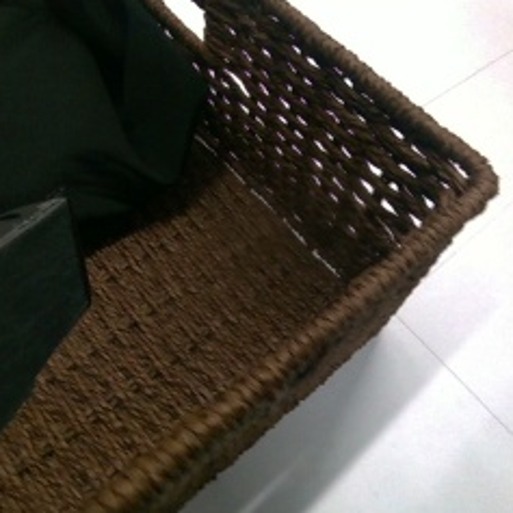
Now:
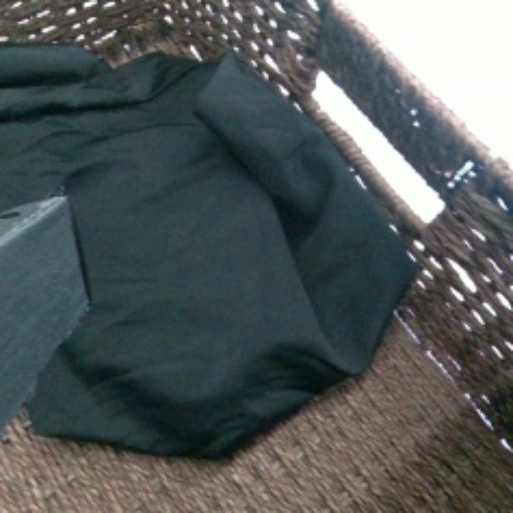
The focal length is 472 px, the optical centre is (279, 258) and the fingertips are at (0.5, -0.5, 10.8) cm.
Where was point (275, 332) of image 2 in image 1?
[85, 141]
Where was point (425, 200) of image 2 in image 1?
[196, 17]
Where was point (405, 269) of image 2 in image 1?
[198, 90]
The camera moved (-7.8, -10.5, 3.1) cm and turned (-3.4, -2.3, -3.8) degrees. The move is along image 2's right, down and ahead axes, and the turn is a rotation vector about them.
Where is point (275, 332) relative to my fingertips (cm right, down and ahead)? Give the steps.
In image 1: (85, 141)
Lens distortion: small
With the camera's turn undone = (85, 141) rotated by (3.4, 2.3, 3.8) degrees = (113, 101)
Parallax in y = 101 - 332 = -231 px
Pixels from centre = 101 - 258 = -157 px
Depth = (focal length * move down - pixels from centre * move ahead) / parallax = (472 * (-10.5) - (-157) * 3.1) / (-231) = (-4956 - (-486.7)) / (-231) = -4469.3 / (-231) = 19.3 cm
Right of the camera = (x - centre x) * depth / focal length = (275 - 279) * 19.3 / 472 = -0.2 cm
Down from the camera = (y - centre y) * depth / focal length = (332 - 258) * 19.3 / 472 = 3.0 cm
Offset = (right, down, depth) - fingertips = (-0.2, 3.0, 19.3) - (0.5, -0.5, 10.8) = (-0.7, 3.5, 8.5) cm
If I closed now, would that point be between the fingertips? no
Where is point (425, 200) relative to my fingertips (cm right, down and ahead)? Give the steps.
In image 1: (196, 17)
Lens distortion: small
With the camera's turn undone = (196, 17) rotated by (3.4, 2.3, 3.8) degrees = (230, -22)
Parallax in y = -22 - 200 = -222 px
Pixels from centre = -22 - 258 = -280 px
Depth = (focal length * move down - pixels from centre * move ahead) / parallax = (472 * (-10.5) - (-280) * 3.1) / (-222) = (-4956 - (-868)) / (-222) = -4088 / (-222) = 18.4 cm
Right of the camera = (x - centre x) * depth / focal length = (425 - 279) * 18.4 / 472 = 5.7 cm
Down from the camera = (y - centre y) * depth / focal length = (200 - 258) * 18.4 / 472 = -2.3 cm
Offset = (right, down, depth) - fingertips = (5.7, -2.3, 18.4) - (0.5, -0.5, 10.8) = (5.2, -1.8, 7.6) cm
If I closed now, would that point be between the fingertips? no
